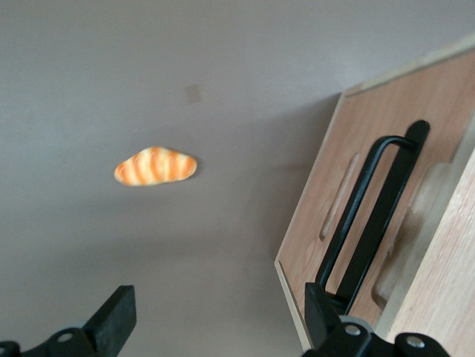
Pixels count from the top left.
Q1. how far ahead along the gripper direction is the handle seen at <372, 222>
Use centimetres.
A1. For the fingertips to be even with the handle seen at <372, 222>, the arm must advance 11.3 cm.

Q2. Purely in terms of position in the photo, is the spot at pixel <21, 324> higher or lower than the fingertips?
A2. In the photo, the spot at pixel <21, 324> appears lower than the fingertips.

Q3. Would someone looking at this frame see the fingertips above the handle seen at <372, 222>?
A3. No.

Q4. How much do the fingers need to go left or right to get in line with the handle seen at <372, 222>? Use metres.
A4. The side-to-side move that centers the gripper on the handle seen at <372, 222> is 0.141 m right.

